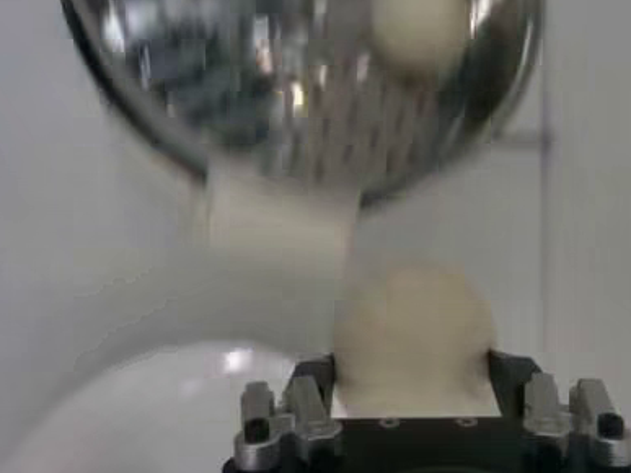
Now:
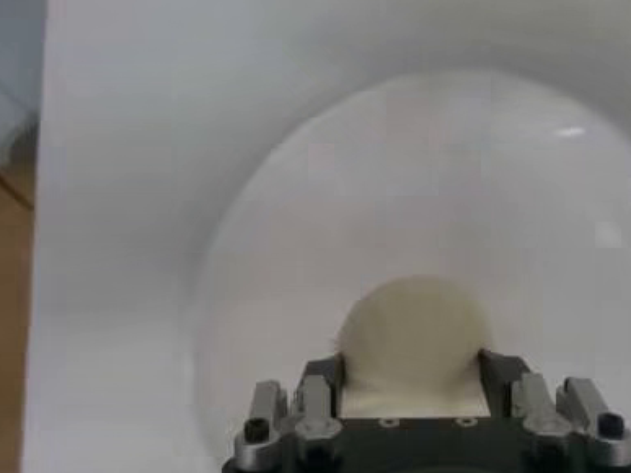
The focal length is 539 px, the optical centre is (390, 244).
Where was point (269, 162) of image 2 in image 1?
[43, 421]
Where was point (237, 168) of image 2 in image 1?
[21, 419]
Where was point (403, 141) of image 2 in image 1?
[153, 390]
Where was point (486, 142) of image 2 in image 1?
[220, 383]
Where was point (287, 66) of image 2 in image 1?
[66, 338]
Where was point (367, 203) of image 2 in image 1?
[126, 436]
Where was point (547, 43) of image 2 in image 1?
[271, 303]
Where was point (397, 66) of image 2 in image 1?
[154, 330]
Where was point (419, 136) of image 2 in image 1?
[166, 385]
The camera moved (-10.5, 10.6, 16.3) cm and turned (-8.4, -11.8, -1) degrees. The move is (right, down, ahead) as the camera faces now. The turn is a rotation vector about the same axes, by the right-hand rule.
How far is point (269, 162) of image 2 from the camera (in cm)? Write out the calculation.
Same point in image 1: (43, 421)
Lens distortion: small
Corrected for the turn = (43, 421) rotated by (8.4, 11.8, 1) degrees = (190, 320)
Shift in y = 320 - 162 = 158 px
Pixels from centre = 320 - 244 = 76 px
Depth = (focal length × move down - pixels from centre × move ahead) / shift = (539 × 10.6 - 76 × 16.3) / 158 = (5713.4 - 1238.8) / 158 = 4474.6 / 158 = 28.3 cm
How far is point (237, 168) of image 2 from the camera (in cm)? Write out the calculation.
Same point in image 1: (21, 419)
Lens distortion: small
Corrected for the turn = (21, 419) rotated by (8.4, 11.8, 1) degrees = (173, 317)
Shift in y = 317 - 168 = 149 px
Pixels from centre = 317 - 244 = 73 px
Depth = (focal length × move down - pixels from centre × move ahead) / shift = (539 × 10.6 - 73 × 16.3) / 149 = (5713.4 - 1189.9) / 149 = 4523.5 / 149 = 30.4 cm
